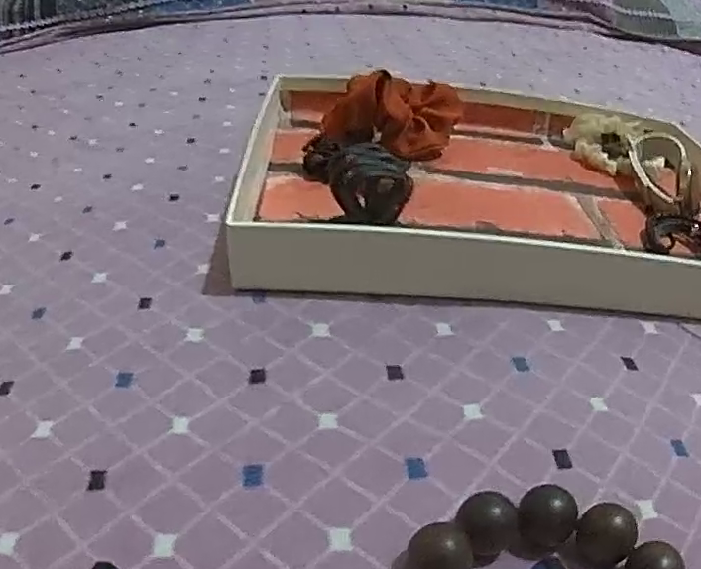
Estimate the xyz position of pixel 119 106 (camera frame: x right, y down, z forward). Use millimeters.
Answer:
(-207, -171, 520)

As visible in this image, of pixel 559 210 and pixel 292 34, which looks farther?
pixel 292 34

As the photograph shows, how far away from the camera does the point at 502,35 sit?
0.869 metres

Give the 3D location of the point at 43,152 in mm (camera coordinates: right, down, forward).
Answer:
(-241, -115, 439)

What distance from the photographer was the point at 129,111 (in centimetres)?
50.4

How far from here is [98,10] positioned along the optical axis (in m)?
0.880

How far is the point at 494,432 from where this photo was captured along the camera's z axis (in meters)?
0.209

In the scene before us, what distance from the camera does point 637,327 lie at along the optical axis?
0.889 ft

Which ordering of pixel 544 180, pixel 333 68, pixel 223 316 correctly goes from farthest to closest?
pixel 333 68
pixel 544 180
pixel 223 316

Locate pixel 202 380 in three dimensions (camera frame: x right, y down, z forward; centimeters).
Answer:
(-5.6, 3.6, 22.7)

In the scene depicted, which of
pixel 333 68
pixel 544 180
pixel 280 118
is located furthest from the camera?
pixel 333 68

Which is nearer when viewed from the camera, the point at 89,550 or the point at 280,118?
the point at 89,550

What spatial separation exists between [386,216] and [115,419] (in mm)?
162

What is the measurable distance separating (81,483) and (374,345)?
0.126 meters

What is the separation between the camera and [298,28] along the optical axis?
820 millimetres

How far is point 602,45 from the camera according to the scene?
35.14 inches

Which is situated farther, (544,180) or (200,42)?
(200,42)

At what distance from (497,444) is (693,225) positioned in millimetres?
236

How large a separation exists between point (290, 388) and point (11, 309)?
14.8cm

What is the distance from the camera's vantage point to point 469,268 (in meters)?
0.265

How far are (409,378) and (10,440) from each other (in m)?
0.154

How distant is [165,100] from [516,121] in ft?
0.994

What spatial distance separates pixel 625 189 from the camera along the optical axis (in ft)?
1.327
